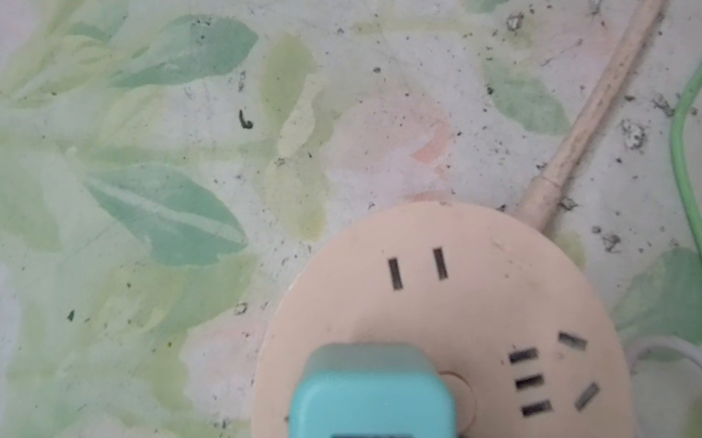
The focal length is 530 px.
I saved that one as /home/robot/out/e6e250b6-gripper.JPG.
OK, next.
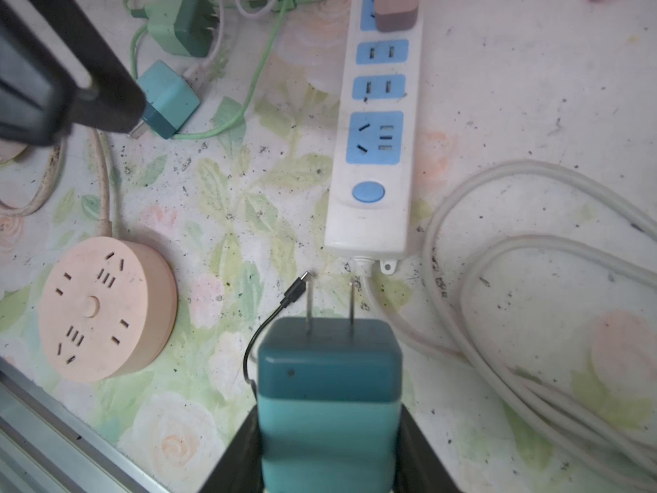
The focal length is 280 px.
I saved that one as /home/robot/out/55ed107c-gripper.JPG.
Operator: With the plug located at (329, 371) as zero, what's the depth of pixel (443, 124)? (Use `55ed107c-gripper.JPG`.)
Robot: 13.2 cm.
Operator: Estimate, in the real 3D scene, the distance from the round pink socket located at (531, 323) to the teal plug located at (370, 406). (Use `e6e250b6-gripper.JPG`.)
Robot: 8.0 cm.
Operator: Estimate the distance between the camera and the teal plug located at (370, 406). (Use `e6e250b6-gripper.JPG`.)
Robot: 7.9 cm.
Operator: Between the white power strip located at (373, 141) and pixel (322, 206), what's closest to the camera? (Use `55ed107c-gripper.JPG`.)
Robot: The white power strip located at (373, 141).
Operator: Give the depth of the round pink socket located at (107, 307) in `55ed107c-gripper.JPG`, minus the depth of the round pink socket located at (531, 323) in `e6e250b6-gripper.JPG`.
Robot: 5.5 cm.
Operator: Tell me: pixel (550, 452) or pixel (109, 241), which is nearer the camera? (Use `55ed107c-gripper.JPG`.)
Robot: Pixel (550, 452).
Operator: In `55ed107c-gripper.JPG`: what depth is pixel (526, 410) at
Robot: 15.6 cm.
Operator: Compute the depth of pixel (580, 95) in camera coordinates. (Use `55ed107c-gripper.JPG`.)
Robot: 18.7 cm.
